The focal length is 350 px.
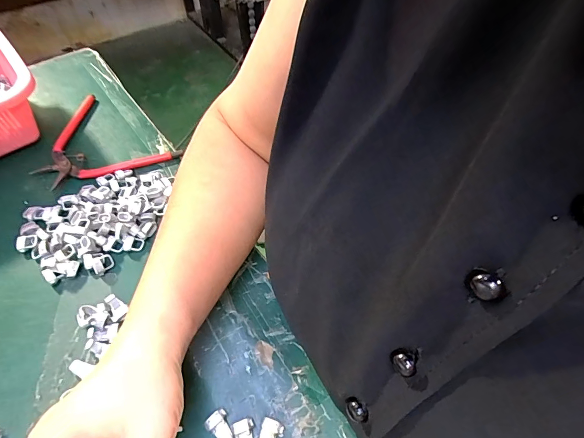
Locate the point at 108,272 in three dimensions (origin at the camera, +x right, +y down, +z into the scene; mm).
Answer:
(-161, 47, 308)

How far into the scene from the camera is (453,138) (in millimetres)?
137

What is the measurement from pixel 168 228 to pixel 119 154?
0.182m

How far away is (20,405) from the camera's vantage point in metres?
0.249

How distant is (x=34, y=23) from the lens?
1441 mm

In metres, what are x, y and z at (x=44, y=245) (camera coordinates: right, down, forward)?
(-0.223, 0.024, 0.315)

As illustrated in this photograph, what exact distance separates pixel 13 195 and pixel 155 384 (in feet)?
0.934

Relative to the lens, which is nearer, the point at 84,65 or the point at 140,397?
the point at 140,397

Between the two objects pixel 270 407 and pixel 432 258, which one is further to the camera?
pixel 270 407

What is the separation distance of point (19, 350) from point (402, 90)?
12.81 inches

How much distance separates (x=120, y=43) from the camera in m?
1.676

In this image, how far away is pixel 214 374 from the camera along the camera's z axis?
0.263m

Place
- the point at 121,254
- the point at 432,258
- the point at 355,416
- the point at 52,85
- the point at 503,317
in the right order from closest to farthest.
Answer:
the point at 503,317
the point at 432,258
the point at 355,416
the point at 121,254
the point at 52,85

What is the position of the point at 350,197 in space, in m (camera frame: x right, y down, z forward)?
(0.028, -0.010, 0.165)

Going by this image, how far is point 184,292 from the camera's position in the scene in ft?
0.769

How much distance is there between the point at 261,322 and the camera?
28.6 centimetres

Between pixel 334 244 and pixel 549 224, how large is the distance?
0.280ft

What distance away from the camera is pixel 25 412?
24.7cm

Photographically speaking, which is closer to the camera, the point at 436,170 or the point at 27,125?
the point at 436,170

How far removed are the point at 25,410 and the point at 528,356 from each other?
311 mm

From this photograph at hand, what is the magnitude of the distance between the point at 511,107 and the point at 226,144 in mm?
218

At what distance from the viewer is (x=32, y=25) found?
4.748 ft

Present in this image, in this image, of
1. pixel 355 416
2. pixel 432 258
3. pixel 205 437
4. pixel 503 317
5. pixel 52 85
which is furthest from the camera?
pixel 52 85
